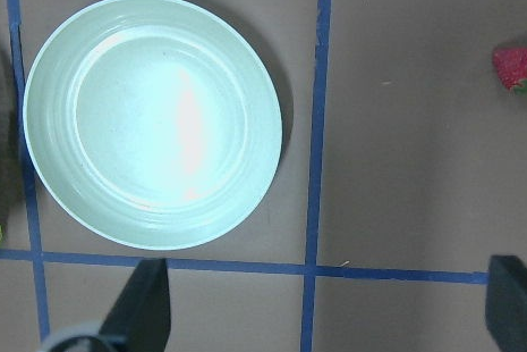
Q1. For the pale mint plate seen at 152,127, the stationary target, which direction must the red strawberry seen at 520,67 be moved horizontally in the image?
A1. left

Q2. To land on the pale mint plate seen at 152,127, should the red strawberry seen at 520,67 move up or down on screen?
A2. down

